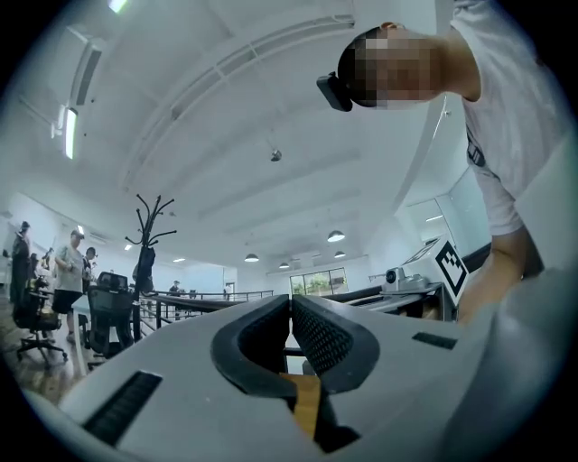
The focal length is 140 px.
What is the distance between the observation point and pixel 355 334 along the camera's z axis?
59 millimetres

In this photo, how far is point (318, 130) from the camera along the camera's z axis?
139.0 centimetres

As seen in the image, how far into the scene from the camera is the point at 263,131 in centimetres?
135.5
